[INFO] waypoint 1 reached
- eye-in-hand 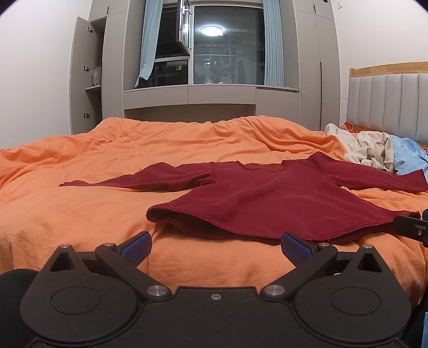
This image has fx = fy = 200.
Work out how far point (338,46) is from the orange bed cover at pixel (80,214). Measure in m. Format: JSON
{"answer_m": 2.70}
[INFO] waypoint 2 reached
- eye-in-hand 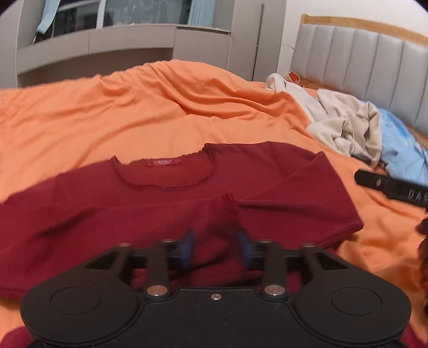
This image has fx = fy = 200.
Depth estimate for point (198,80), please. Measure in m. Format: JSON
{"answer_m": 0.61}
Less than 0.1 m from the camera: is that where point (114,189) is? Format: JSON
{"answer": false}
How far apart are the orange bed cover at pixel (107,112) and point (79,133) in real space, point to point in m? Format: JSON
{"answer_m": 0.15}
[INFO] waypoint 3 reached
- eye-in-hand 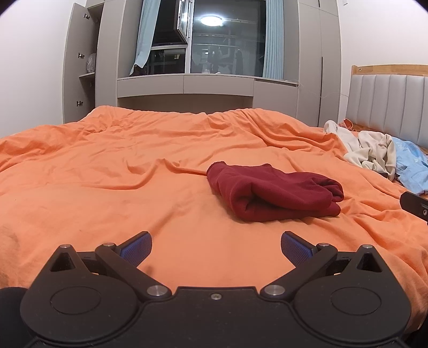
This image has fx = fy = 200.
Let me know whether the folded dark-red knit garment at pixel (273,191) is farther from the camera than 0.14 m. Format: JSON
{"answer": true}
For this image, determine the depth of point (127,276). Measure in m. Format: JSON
{"answer_m": 0.07}
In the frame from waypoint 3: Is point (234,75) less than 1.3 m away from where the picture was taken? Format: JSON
{"answer": false}
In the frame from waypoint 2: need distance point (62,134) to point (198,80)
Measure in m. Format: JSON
{"answer_m": 0.46}
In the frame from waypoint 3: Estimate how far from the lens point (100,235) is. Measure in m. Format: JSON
{"answer_m": 0.18}
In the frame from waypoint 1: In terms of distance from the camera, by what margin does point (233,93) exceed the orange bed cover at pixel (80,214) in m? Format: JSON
{"answer_m": 1.62}
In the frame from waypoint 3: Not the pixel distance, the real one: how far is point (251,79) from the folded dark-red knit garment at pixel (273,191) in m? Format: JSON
{"answer_m": 1.81}
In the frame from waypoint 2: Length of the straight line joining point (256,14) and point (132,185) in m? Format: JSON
{"answer_m": 1.89}
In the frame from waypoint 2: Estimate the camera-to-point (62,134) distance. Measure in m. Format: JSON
{"answer_m": 0.38}
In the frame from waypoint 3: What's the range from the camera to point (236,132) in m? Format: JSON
{"answer_m": 0.98}
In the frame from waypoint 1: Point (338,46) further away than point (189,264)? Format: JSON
{"answer": true}
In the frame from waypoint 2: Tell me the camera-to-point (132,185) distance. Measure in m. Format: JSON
{"answer_m": 0.27}
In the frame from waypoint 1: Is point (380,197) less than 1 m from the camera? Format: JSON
{"answer": true}
